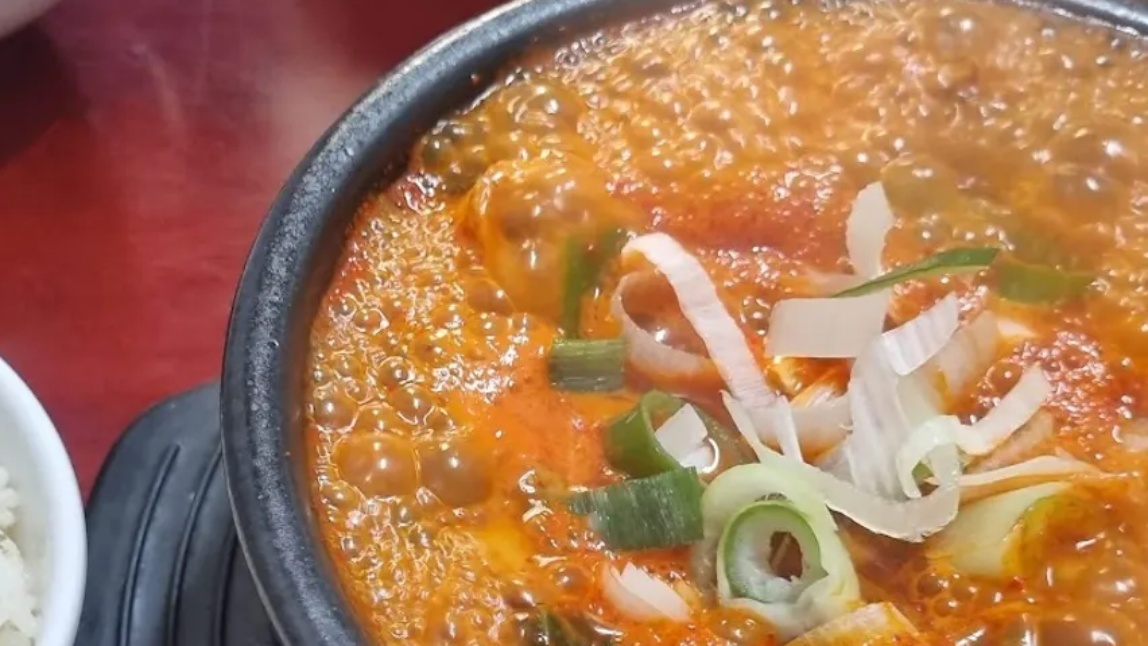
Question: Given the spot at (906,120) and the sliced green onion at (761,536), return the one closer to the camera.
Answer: sliced green onion at (761,536)

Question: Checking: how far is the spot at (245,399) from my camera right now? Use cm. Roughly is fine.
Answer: 33

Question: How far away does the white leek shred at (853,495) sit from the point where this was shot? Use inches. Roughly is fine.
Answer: 13

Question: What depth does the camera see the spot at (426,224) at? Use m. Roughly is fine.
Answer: 0.37

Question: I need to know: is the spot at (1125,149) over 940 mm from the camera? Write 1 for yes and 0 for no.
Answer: 0

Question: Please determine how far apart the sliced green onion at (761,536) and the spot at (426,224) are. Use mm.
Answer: 79

